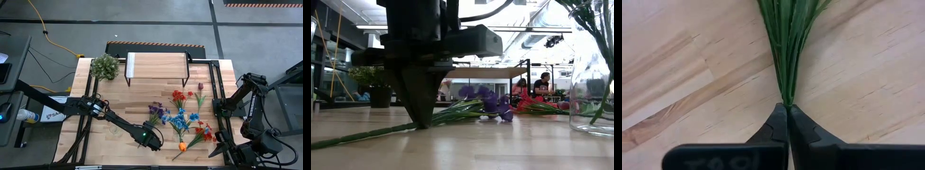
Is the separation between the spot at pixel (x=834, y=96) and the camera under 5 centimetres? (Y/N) N.
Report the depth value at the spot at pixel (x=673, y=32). 8.4 centimetres.
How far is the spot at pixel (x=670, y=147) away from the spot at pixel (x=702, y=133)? 2.5 centimetres.
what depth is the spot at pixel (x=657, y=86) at 9.1 centimetres.
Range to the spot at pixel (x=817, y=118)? 8.5 centimetres.
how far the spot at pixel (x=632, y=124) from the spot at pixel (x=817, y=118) 11.7 centimetres.
